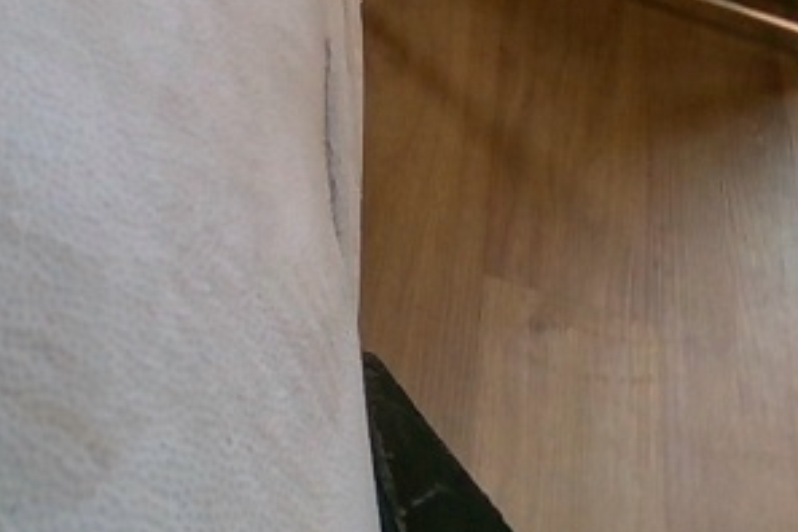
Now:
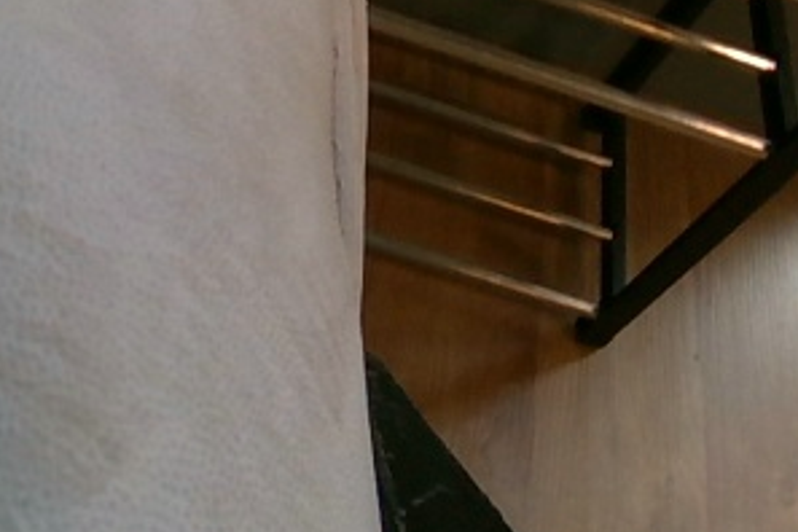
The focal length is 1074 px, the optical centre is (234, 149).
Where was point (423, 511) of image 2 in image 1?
on the gripper
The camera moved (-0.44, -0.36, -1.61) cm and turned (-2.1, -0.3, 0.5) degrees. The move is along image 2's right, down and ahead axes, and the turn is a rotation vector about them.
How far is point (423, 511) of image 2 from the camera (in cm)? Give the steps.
In image 1: it moves with the camera, so can't triangulate
Depth by eye ≈ 7.2 cm
